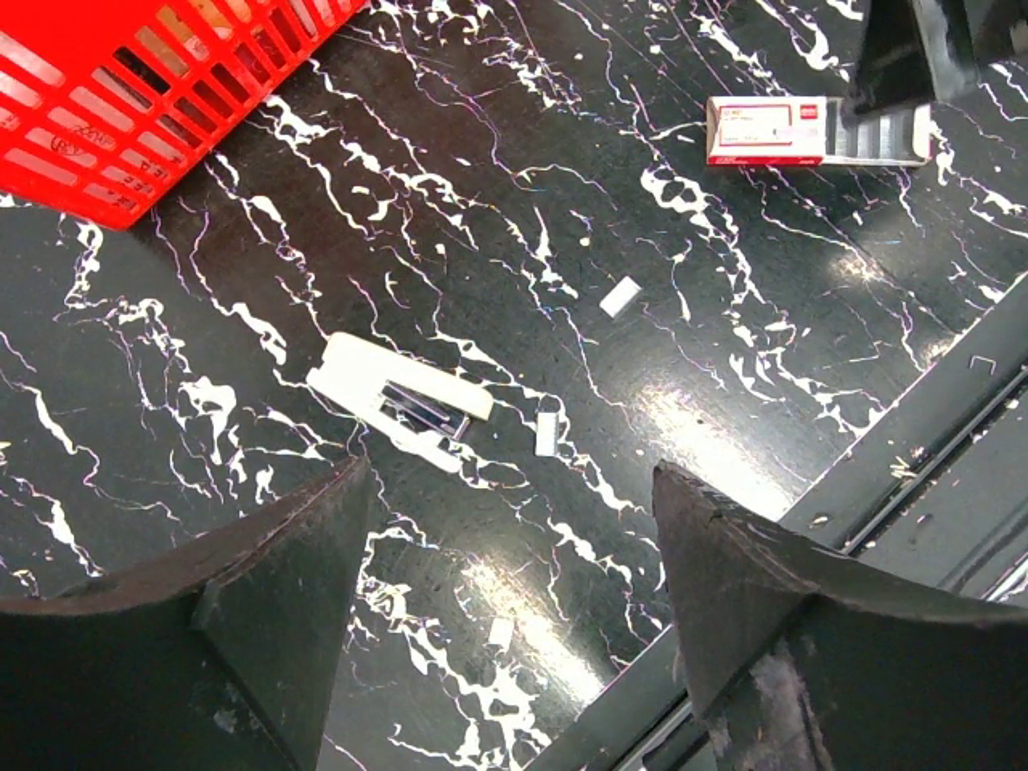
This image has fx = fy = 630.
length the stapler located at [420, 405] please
The longest side of the stapler located at [420, 405] is approximately 9.2 cm.
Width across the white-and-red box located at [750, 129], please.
The physical width of the white-and-red box located at [750, 129] comes out to 4.2 cm.
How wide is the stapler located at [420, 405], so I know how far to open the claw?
The span of the stapler located at [420, 405] from edge to edge is 4.4 cm.
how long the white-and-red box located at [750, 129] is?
The physical length of the white-and-red box located at [750, 129] comes to roughly 12.8 cm.
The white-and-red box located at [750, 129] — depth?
By my estimate, the white-and-red box located at [750, 129] is 37.5 cm from the camera.
